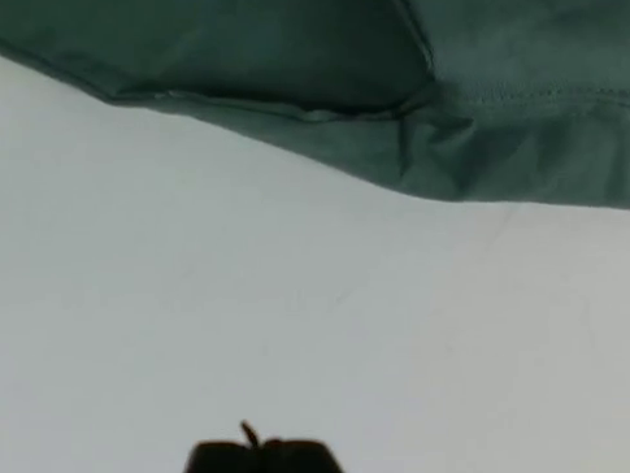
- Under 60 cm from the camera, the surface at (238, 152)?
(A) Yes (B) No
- (A)
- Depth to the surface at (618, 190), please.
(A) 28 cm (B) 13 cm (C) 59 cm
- (A)
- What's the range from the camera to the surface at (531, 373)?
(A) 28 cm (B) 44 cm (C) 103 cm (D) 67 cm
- (A)
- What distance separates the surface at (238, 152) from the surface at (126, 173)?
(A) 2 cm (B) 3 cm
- (B)
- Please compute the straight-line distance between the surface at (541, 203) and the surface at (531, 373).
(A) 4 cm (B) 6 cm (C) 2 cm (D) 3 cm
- (A)
